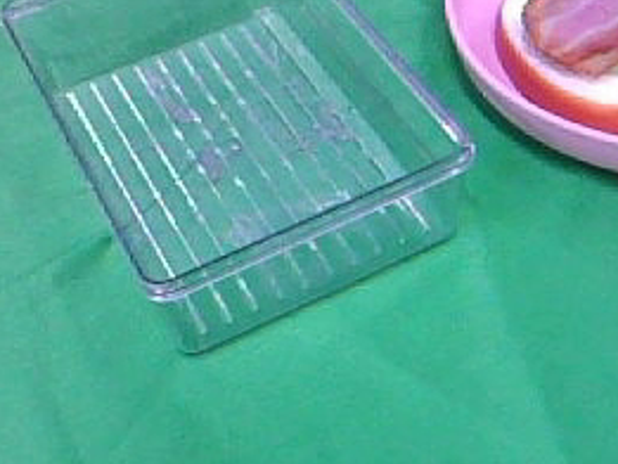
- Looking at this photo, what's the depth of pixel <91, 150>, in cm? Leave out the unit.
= 52.1
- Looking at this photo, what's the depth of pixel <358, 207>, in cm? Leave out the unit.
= 42.3
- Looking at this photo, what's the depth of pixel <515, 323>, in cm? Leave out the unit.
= 43.6
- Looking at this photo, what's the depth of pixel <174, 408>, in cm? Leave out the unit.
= 42.7
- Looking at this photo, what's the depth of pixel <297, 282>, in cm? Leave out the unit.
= 44.1
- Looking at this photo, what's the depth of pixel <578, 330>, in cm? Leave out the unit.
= 43.1
